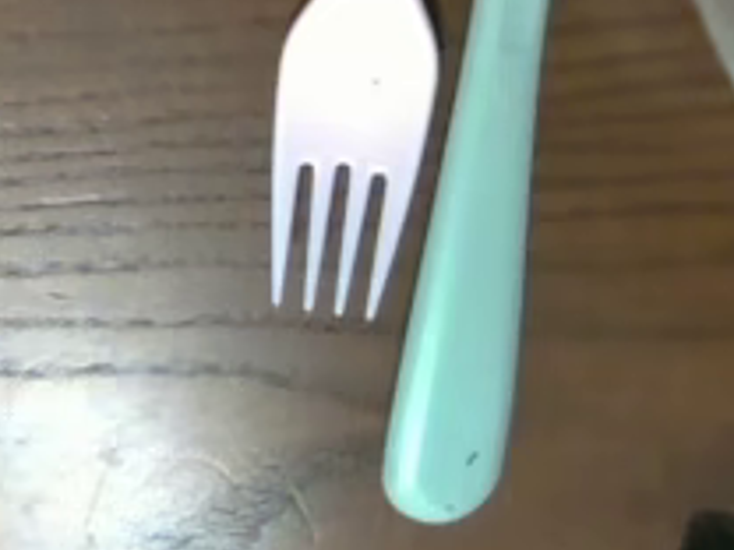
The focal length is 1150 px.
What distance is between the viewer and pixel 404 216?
0.200 meters

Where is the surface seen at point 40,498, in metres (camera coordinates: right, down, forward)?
(-0.063, 0.043, 0.217)

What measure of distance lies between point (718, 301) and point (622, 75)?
44 millimetres

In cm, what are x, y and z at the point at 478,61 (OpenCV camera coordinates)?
(1.7, -3.5, 19.1)

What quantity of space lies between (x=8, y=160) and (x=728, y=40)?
0.113 metres

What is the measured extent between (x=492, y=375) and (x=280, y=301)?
0.038 meters

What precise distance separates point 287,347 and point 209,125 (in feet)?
0.142

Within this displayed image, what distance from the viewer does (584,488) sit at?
0.226 meters

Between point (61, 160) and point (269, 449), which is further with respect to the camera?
point (269, 449)

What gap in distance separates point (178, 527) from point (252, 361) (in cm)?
3.8

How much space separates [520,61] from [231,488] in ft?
0.308

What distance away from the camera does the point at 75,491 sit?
0.712 ft

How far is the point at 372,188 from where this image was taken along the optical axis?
7.89 inches

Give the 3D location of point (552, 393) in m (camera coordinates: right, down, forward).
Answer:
(0.031, 0.020, 0.218)

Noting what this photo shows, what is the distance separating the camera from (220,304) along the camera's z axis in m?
0.206

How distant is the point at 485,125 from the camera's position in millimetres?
194

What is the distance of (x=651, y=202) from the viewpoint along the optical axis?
8.16 inches

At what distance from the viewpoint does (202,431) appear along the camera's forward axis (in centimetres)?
21.5

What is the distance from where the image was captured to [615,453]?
0.224m

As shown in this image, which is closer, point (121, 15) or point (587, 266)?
point (121, 15)

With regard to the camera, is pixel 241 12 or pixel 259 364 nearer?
pixel 241 12
